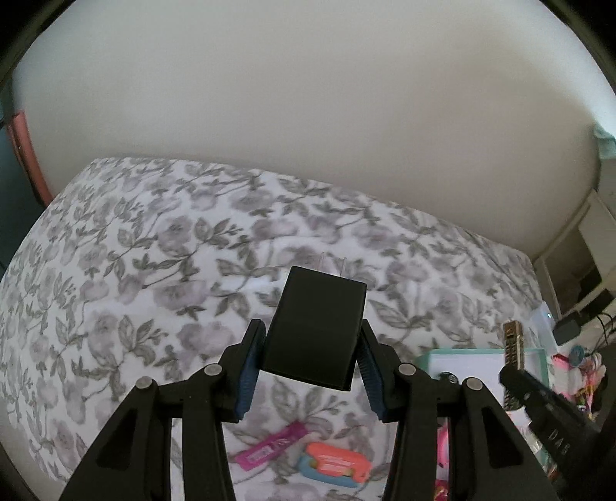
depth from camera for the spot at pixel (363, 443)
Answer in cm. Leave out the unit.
19.4
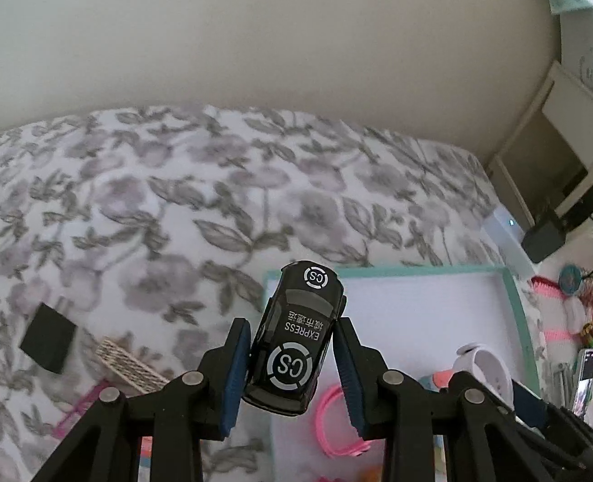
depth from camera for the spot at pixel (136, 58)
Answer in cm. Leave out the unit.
31.9
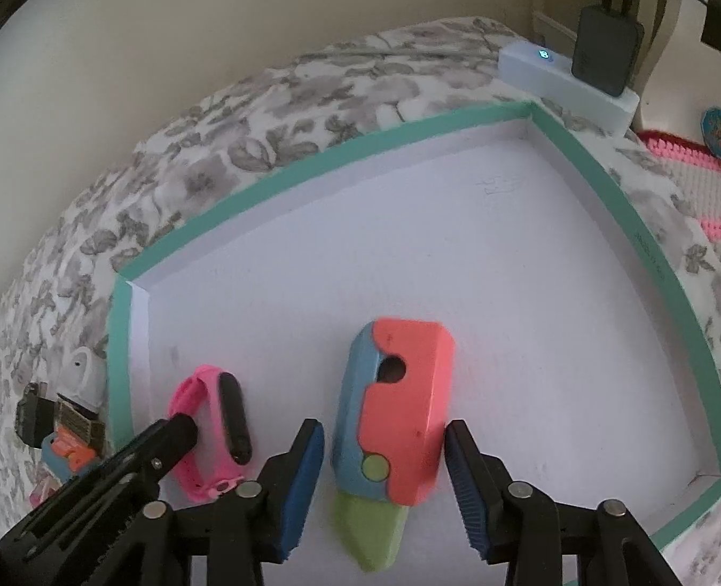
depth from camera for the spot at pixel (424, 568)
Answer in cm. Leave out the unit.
9.8
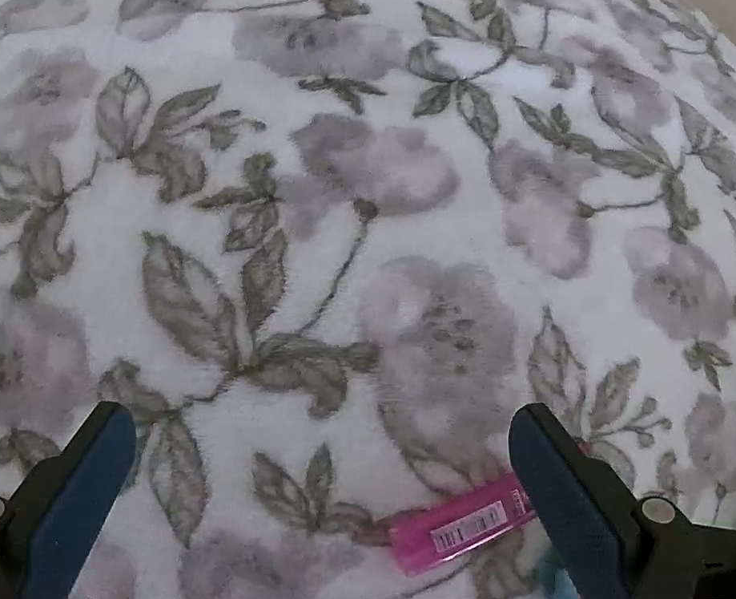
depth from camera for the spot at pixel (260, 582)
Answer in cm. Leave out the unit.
14.2
